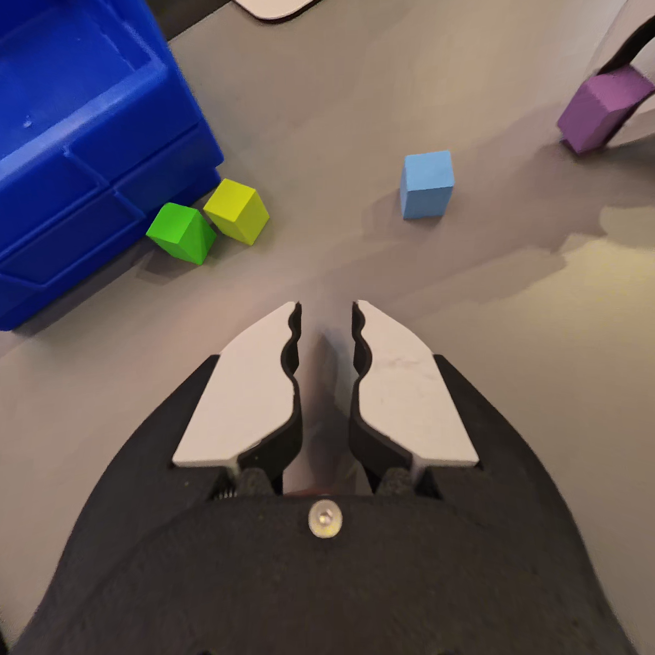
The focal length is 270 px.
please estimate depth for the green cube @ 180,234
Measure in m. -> It's about 0.17 meters away.
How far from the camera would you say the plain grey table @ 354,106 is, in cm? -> I'd estimate 21 centimeters.
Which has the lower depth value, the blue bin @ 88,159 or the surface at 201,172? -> The nearer one is the blue bin @ 88,159.
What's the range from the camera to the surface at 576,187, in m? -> 0.16 meters or so.
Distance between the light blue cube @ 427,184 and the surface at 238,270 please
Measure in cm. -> It comes to 13 centimeters.
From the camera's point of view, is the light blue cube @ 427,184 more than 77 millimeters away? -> Yes.
